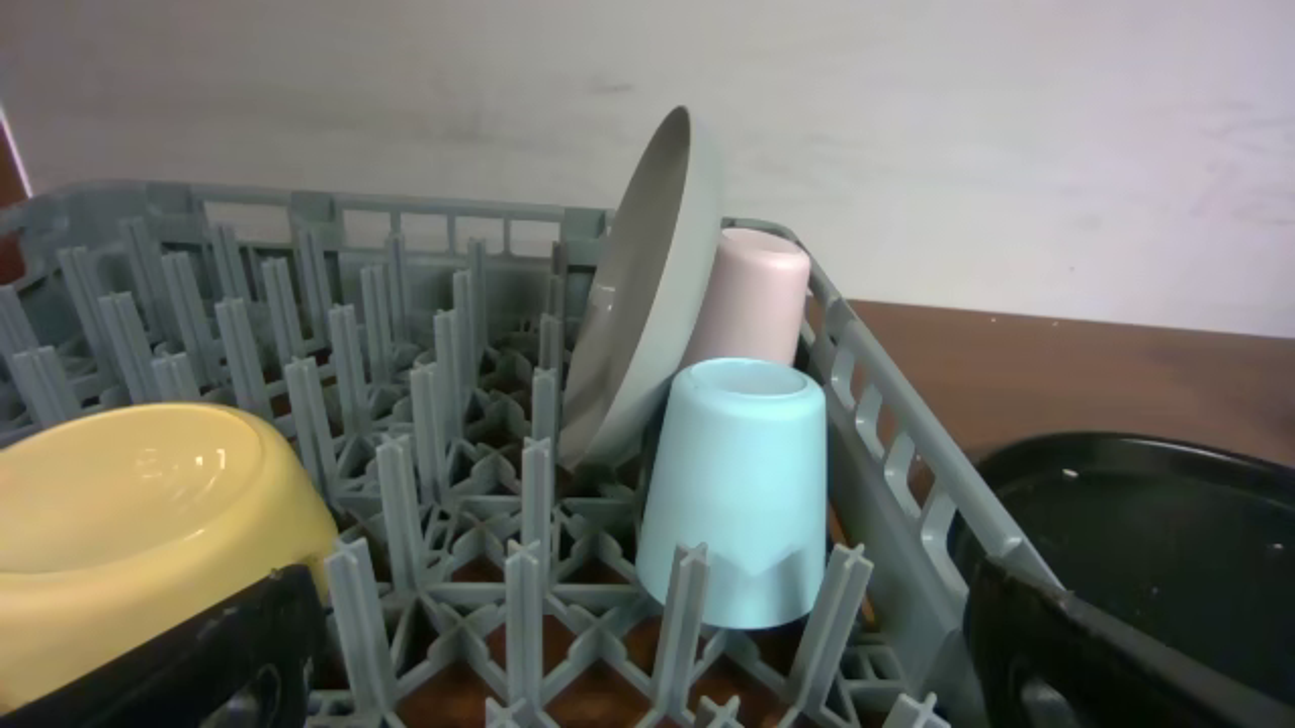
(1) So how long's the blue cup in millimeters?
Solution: 99 mm
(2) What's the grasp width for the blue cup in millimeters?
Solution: 66 mm
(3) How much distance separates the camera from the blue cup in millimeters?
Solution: 229 mm
